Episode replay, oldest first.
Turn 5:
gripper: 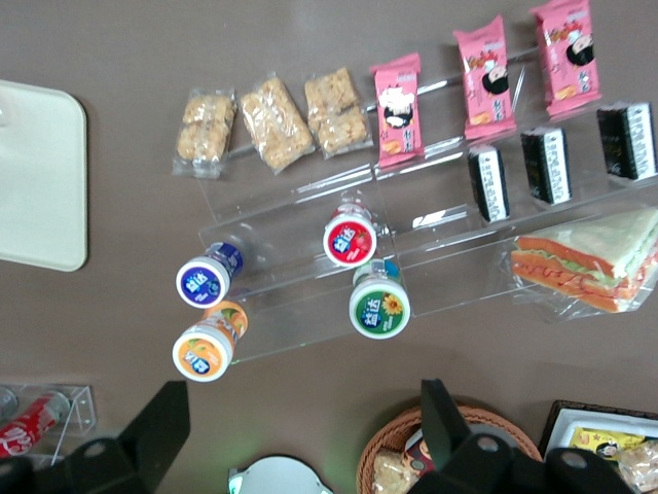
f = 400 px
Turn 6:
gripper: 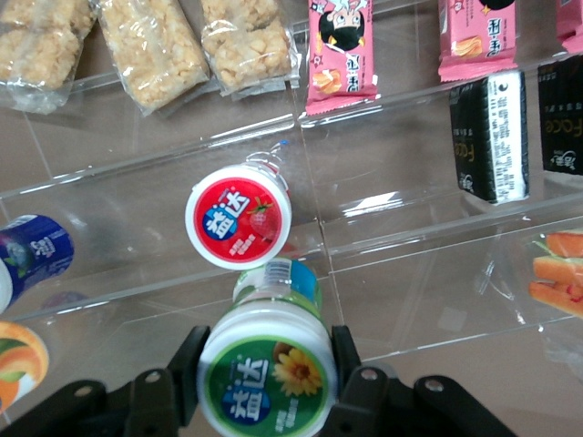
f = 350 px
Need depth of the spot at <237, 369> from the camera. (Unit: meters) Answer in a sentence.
The estimated depth of the spot at <237, 369> from the camera is 0.127 m.
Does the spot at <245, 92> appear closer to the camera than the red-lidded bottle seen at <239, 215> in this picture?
No.
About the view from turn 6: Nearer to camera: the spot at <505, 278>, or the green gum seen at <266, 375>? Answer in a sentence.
In the comparison between the spot at <505, 278> and the green gum seen at <266, 375>, the closer to the camera is the green gum seen at <266, 375>.
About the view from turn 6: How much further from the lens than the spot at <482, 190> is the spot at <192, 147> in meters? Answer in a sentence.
The spot at <192, 147> is farther from the camera than the spot at <482, 190> by 0.122 m.
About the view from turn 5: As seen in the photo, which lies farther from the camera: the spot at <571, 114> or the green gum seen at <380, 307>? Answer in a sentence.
Between the spot at <571, 114> and the green gum seen at <380, 307>, the object deeper in the scene is the spot at <571, 114>.
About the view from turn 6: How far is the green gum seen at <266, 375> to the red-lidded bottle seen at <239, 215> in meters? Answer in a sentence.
A straight line from the green gum seen at <266, 375> to the red-lidded bottle seen at <239, 215> would be 0.081 m long.
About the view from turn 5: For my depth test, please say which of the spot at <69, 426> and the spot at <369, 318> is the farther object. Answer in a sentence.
Given the spot at <69, 426> and the spot at <369, 318>, the farther one from the lens is the spot at <69, 426>.
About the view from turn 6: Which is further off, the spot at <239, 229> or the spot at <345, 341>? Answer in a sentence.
Between the spot at <239, 229> and the spot at <345, 341>, the object deeper in the scene is the spot at <239, 229>.
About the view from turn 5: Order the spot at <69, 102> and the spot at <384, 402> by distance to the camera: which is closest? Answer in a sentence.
In the comparison between the spot at <69, 102> and the spot at <384, 402>, the closer to the camera is the spot at <69, 102>.
